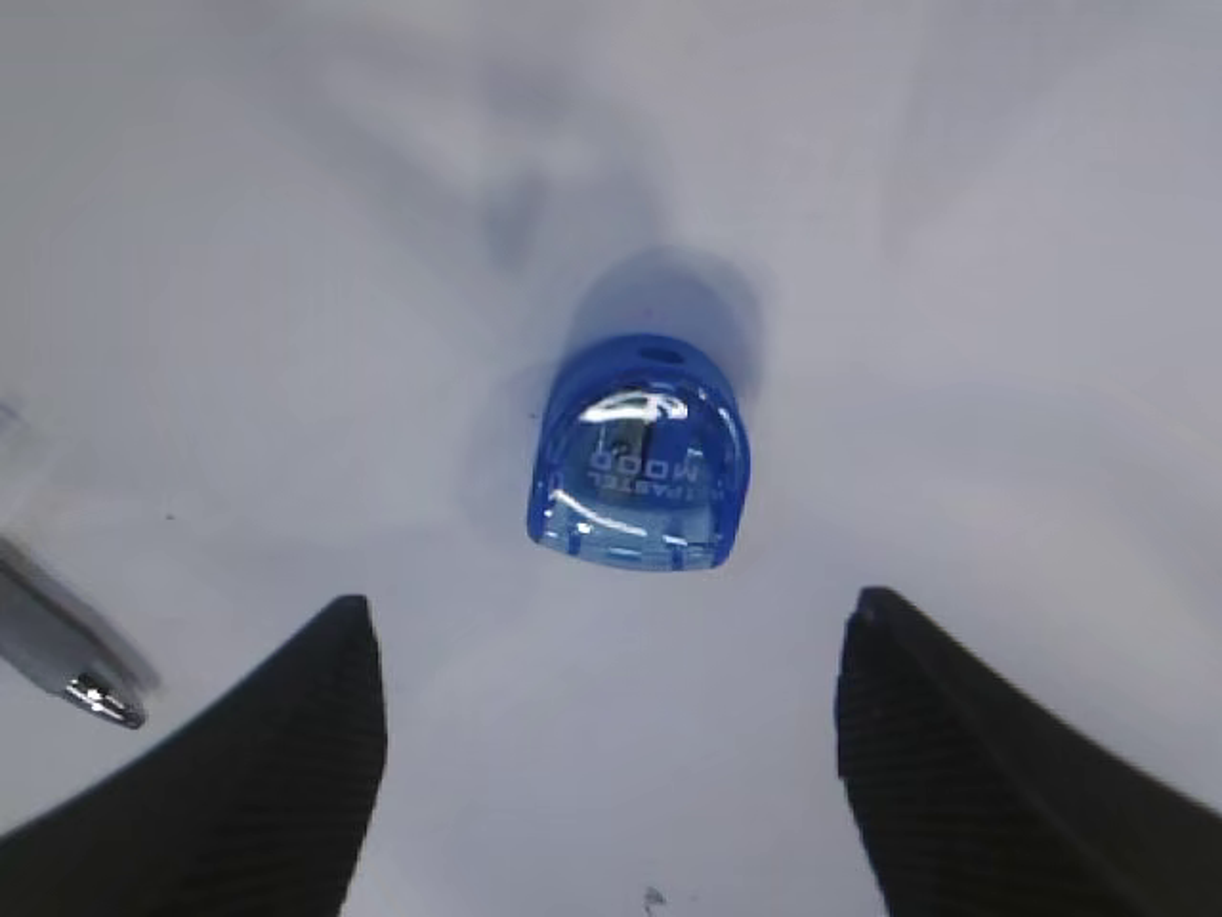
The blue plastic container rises 0.017 m from the table.
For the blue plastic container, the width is 0.035 m.
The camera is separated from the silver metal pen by 0.179 m.
